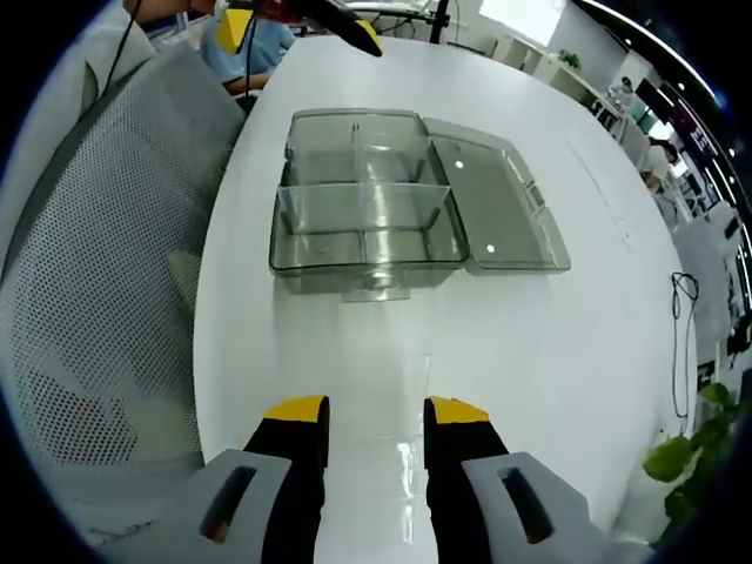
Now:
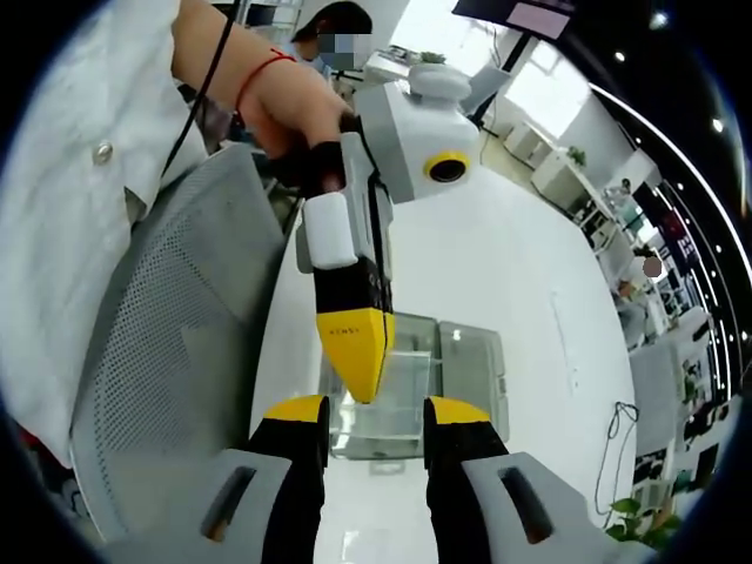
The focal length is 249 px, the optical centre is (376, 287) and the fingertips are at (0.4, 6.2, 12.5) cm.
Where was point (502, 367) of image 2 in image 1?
[529, 175]
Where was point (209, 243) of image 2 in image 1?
[163, 119]
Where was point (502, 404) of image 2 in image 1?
[544, 219]
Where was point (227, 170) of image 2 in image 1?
[180, 53]
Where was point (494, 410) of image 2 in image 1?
[534, 226]
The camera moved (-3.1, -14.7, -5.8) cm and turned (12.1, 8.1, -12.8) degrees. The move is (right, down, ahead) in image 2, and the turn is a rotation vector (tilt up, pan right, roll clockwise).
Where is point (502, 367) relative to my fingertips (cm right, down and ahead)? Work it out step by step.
In image 1: (529, 175)
Lens distortion: too large to triangulate
Depth by eye ≈ 30.8 cm
Right of the camera ≈ 17.8 cm
Down from the camera ≈ 11.3 cm
From the fingertips = (right, down, depth) - fingertips = (17.8, 11.3, 30.8) - (0.4, 6.2, 12.5) = (17.4, 5.1, 18.3) cm
Between the fingers? no
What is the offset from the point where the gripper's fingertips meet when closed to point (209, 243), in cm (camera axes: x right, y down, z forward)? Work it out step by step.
In image 1: (163, 119)
Lens distortion: too large to triangulate
Depth by eye ≈ 19.8 cm
Right of the camera ≈ -16.1 cm
Down from the camera ≈ -4.2 cm
From the fingertips = (right, down, depth) - fingertips = (-16.1, -4.2, 19.8) - (0.4, 6.2, 12.5) = (-16.5, -10.4, 7.3) cm
Between the fingers? no
